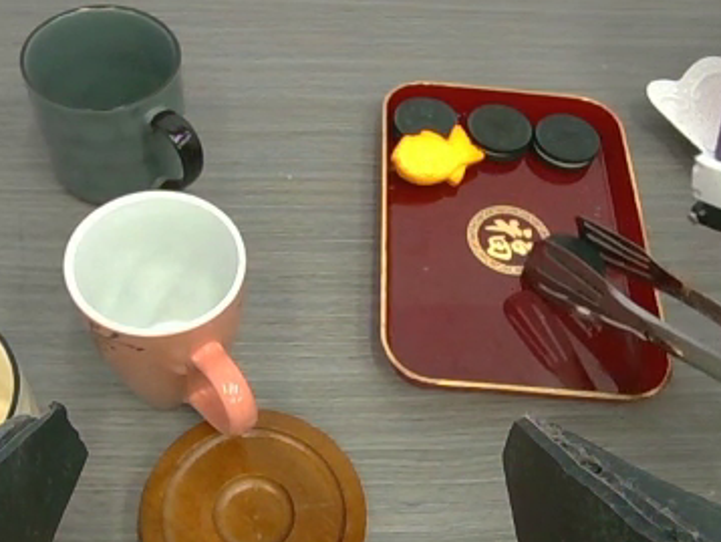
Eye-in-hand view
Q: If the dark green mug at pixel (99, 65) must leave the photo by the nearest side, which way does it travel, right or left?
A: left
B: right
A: A
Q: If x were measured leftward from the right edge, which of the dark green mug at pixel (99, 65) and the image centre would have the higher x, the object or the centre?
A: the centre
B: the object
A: B
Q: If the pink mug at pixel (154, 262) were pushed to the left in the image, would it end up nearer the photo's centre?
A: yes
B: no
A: B
